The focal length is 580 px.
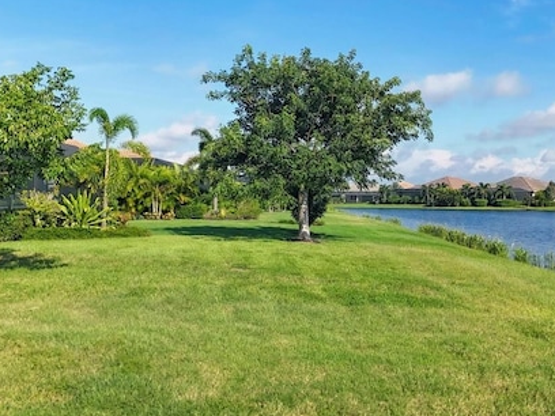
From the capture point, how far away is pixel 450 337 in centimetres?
832

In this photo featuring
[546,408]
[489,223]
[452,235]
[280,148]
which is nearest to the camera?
[546,408]

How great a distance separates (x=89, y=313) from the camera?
9.94 metres

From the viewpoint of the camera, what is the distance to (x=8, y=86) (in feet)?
39.2

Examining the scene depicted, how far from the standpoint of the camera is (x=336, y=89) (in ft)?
71.8

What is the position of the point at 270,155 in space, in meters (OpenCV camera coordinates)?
(-0.25, -1.95, 21.49)

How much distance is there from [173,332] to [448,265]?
10247 mm

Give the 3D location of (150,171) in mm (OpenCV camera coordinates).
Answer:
(-8531, -2458, 40044)

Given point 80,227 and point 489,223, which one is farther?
point 489,223

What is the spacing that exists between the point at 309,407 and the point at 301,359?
1.56 metres

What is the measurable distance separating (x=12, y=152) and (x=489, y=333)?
9726mm

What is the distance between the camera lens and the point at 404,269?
591 inches

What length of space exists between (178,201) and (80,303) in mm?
32854

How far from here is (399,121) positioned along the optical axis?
2218 cm

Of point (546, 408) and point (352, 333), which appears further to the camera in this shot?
point (352, 333)

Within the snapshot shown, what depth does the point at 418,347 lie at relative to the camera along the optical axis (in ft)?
25.5

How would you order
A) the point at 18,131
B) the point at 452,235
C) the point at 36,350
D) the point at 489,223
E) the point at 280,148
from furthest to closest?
the point at 489,223, the point at 452,235, the point at 280,148, the point at 18,131, the point at 36,350

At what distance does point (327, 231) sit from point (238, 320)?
69.3ft

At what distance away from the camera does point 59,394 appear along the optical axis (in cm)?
609

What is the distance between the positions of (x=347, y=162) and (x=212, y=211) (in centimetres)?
2386

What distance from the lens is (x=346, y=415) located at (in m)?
5.40

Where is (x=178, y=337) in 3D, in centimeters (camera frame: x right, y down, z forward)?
(-135, 180, 823)

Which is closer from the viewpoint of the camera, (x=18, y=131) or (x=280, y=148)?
(x=18, y=131)
